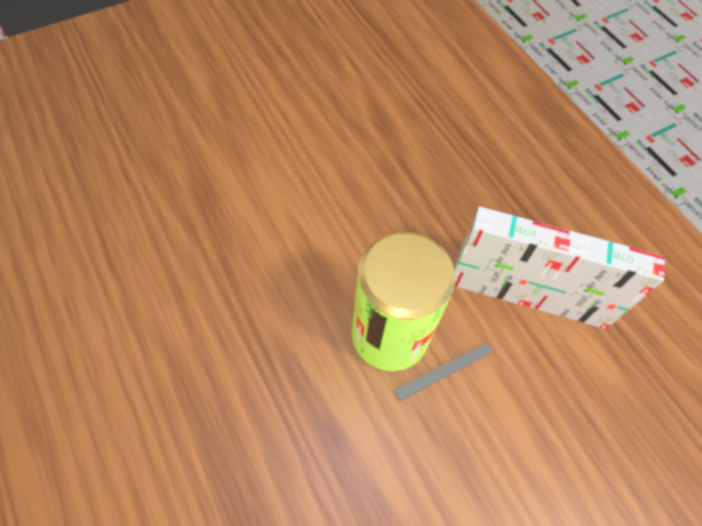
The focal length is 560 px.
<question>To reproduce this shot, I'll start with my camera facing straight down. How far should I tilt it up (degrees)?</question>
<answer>28</answer>
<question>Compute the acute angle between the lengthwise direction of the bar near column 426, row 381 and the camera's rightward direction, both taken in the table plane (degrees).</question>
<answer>28</answer>
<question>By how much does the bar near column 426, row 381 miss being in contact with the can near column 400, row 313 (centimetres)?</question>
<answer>1</answer>
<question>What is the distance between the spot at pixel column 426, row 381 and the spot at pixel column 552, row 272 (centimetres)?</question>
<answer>13</answer>
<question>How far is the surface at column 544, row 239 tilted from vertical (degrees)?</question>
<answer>90</answer>
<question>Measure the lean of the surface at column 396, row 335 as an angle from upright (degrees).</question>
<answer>0</answer>
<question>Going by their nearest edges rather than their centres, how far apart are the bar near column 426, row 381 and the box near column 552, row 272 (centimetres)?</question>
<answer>5</answer>
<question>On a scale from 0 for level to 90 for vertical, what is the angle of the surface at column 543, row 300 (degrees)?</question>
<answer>90</answer>
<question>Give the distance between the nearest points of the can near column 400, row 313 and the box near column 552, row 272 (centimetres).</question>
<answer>4</answer>
